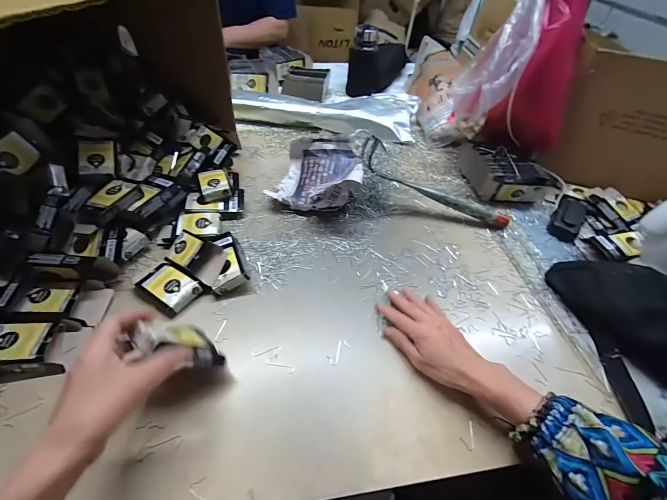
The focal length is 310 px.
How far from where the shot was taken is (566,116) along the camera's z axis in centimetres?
61.2

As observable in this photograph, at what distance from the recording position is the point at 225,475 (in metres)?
0.32

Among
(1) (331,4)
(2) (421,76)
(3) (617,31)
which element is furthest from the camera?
(1) (331,4)

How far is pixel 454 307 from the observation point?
1.527 ft

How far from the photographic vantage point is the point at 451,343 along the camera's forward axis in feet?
1.21

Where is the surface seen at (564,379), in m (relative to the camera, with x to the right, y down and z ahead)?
(0.301, 0.170, 0.402)

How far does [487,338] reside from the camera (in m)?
0.43

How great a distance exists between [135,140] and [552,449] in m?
0.76

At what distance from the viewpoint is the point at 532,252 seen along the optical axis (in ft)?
1.80

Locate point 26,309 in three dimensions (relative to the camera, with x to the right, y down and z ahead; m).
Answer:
(-0.383, 0.075, 0.386)

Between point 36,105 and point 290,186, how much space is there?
423 millimetres

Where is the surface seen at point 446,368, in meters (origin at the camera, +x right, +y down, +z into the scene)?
(0.130, 0.137, 0.356)

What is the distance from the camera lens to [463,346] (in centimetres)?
37.2

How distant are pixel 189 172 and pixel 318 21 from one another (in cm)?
209.5

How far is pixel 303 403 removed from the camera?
36.6 centimetres

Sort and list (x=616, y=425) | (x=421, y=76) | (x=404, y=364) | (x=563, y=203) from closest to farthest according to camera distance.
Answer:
(x=616, y=425), (x=404, y=364), (x=563, y=203), (x=421, y=76)

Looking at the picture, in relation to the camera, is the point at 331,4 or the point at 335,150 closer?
the point at 335,150

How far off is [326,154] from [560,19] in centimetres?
42.9

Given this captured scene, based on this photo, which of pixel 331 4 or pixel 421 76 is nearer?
pixel 421 76

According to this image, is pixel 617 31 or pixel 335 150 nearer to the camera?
pixel 335 150

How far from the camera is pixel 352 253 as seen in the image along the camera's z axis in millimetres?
524

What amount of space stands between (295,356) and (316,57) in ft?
7.83

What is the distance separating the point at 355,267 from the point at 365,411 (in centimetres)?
21.3
